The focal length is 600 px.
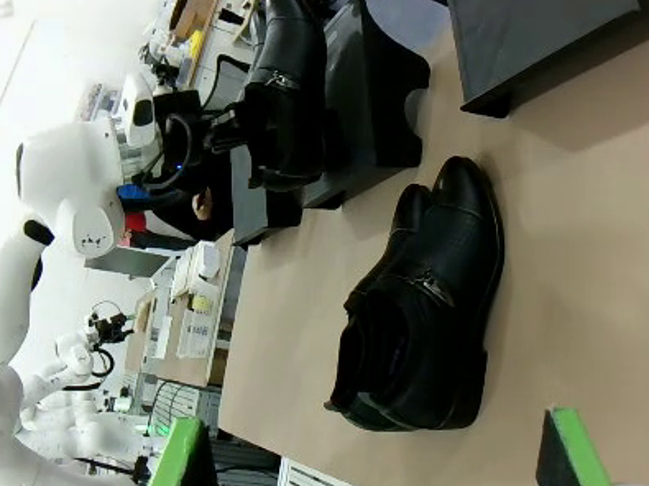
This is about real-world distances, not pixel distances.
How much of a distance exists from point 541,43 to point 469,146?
0.643ft

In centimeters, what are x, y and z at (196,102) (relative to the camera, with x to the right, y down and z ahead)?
(-16.0, -17.5, 71.3)

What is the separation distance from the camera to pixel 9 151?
473.9cm

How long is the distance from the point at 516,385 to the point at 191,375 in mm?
1912

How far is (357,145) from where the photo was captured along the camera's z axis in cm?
73.7

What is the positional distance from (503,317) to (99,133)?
495 mm

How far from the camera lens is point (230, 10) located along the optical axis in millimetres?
4889

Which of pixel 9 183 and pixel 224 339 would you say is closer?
pixel 224 339

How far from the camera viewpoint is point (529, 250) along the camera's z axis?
1.627 ft

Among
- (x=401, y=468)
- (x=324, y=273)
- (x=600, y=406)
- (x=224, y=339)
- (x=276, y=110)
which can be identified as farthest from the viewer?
(x=224, y=339)

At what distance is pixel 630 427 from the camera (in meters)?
0.350

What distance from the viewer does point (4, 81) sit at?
4864mm

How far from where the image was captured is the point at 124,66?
5.603 metres

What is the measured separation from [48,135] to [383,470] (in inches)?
21.28

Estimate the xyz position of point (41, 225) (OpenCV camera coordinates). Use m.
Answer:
(-0.346, -0.023, 0.670)

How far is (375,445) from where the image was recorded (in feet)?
2.103

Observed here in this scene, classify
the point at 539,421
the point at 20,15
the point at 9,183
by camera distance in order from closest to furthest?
the point at 539,421
the point at 9,183
the point at 20,15

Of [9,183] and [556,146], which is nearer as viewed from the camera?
[556,146]

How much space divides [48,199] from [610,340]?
59.2 cm

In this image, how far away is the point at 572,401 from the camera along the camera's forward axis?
0.405 meters

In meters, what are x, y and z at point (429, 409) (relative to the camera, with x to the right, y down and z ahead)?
(0.088, 0.141, 0.483)

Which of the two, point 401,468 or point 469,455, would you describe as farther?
point 401,468

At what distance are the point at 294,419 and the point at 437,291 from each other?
1.488 feet
